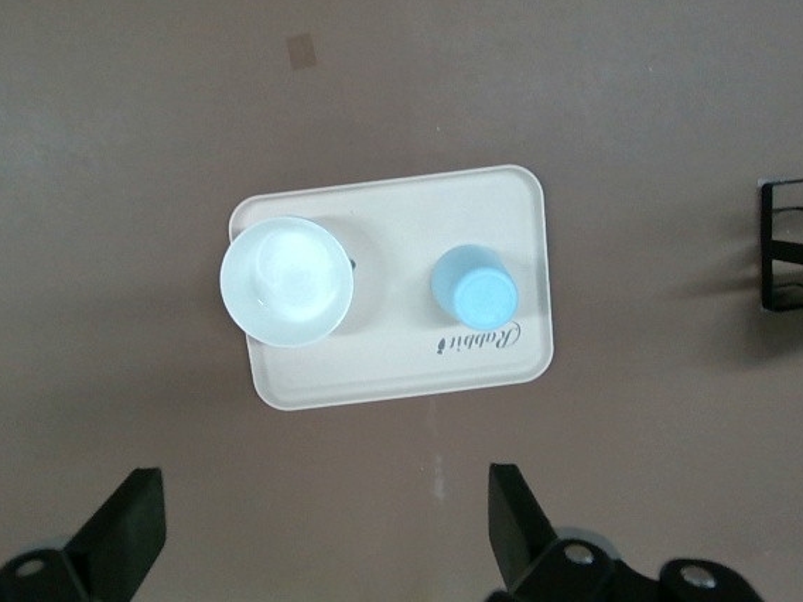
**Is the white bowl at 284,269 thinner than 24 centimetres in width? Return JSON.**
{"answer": true}

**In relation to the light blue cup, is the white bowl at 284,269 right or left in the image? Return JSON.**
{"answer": "left"}

